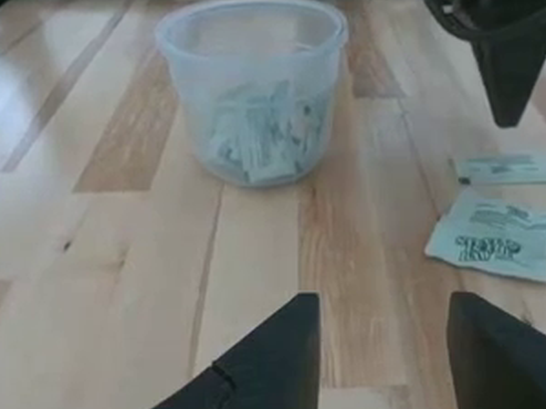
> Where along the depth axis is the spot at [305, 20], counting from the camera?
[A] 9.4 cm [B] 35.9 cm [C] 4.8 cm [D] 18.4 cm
B
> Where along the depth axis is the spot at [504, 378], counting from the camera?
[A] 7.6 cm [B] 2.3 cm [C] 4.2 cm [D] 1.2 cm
A
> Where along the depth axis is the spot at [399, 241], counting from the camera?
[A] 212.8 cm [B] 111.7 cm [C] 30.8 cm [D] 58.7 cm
C
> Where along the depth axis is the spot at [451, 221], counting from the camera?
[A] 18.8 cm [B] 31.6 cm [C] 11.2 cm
B
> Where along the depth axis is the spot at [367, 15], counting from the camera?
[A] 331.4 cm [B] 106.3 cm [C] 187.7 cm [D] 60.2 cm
D
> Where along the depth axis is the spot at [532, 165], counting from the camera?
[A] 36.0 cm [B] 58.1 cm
A
